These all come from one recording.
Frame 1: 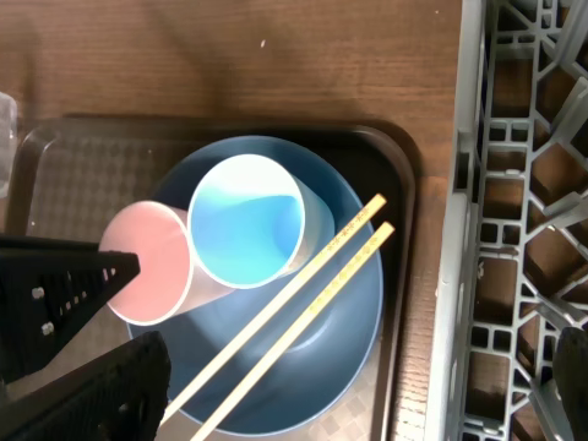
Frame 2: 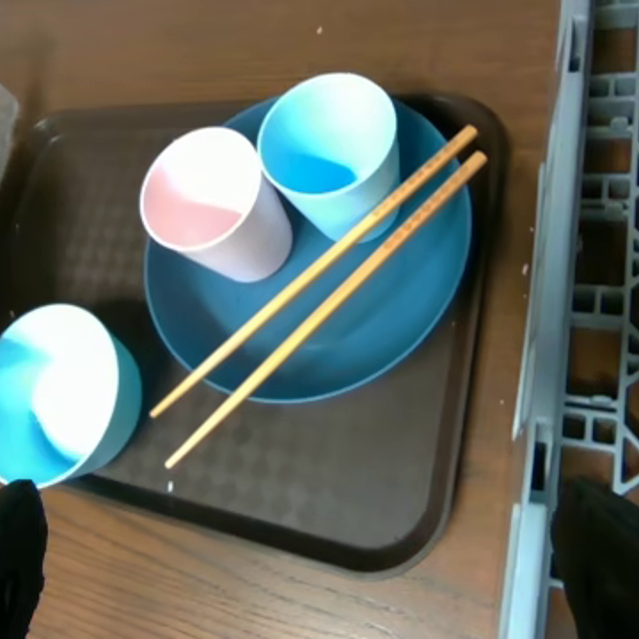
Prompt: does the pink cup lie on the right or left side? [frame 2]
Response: Left

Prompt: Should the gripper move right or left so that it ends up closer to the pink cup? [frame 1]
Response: Left

